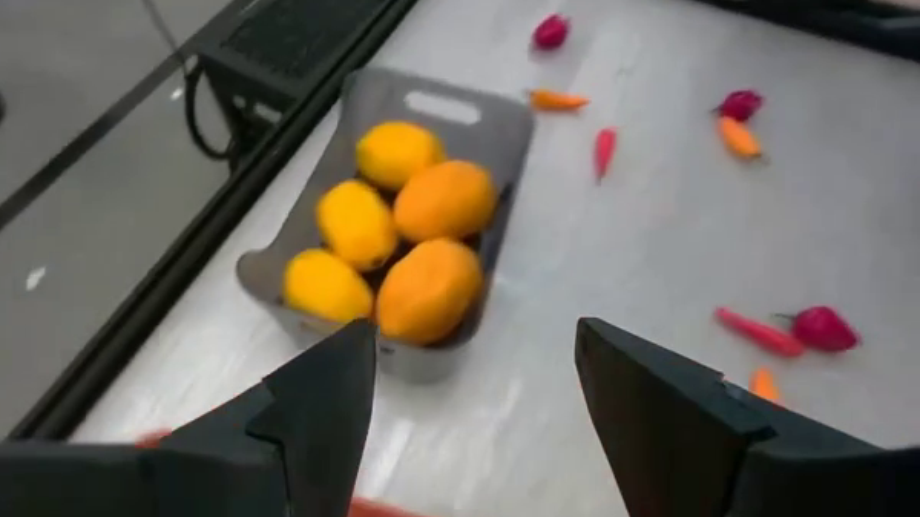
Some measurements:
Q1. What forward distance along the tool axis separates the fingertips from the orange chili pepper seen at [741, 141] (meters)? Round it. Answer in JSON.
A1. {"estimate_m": 0.35}

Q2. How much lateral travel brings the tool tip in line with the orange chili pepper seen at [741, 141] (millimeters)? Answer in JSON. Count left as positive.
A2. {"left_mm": -258}

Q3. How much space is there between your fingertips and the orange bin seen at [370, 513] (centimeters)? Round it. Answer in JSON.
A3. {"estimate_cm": 18}

